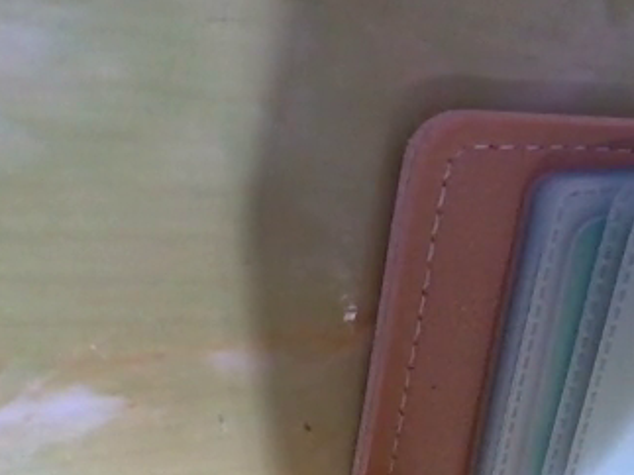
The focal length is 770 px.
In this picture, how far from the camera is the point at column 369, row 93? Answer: Somewhere near 7.1 cm.
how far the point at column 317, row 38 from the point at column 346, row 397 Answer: The distance is about 3.8 cm.
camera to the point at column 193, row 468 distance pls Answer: 7.9 cm or so.
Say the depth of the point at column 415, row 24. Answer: Somewhere near 7.0 cm.
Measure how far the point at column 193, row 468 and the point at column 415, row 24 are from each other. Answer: roughly 4.9 cm
